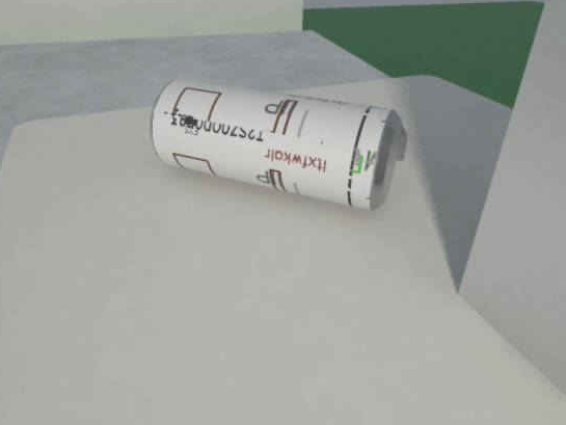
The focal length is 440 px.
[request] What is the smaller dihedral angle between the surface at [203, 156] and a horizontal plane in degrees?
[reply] 80 degrees.
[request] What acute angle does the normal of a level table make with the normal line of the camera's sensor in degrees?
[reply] 56 degrees.
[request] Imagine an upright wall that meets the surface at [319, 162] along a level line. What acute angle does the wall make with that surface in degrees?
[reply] 12 degrees.
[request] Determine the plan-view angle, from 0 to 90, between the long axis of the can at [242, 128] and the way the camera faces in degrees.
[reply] 69 degrees.
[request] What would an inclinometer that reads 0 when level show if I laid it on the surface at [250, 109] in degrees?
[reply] 33 degrees.
